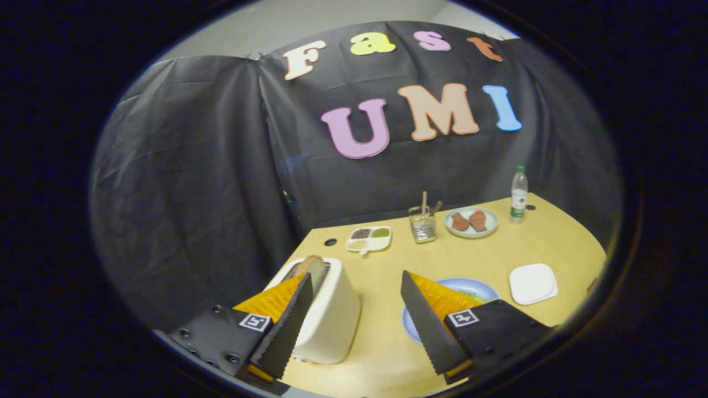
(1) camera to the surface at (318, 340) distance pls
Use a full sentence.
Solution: In this image, the depth of the surface at (318, 340) is roughly 155 millimeters.
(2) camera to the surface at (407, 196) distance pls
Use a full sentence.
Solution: In this image, the depth of the surface at (407, 196) is roughly 891 millimeters.
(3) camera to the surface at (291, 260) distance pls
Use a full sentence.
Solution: In this image, the depth of the surface at (291, 260) is roughly 641 millimeters.
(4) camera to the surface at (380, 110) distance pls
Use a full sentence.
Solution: In this image, the depth of the surface at (380, 110) is roughly 747 millimeters.
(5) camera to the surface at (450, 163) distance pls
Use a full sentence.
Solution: In this image, the depth of the surface at (450, 163) is roughly 799 millimeters.
